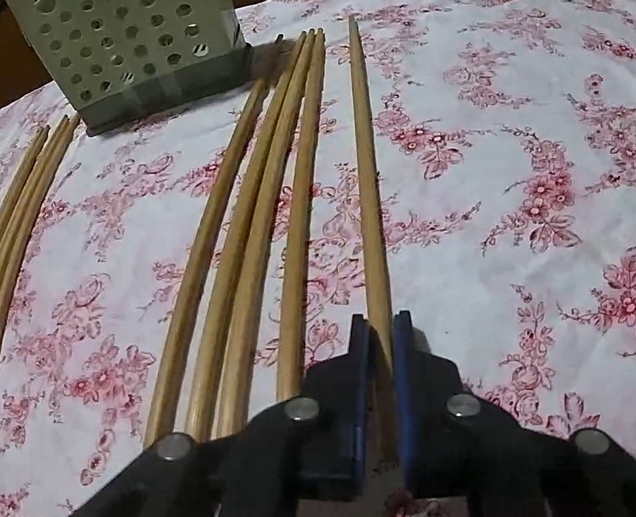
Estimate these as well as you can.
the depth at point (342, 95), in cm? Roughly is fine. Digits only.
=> 21
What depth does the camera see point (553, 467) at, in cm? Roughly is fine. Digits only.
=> 6
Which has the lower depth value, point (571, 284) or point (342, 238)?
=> point (571, 284)
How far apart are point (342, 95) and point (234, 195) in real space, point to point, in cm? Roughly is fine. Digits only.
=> 8
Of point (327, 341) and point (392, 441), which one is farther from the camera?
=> point (327, 341)
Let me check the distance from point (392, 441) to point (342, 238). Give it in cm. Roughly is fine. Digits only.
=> 8
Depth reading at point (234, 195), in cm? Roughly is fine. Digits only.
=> 19
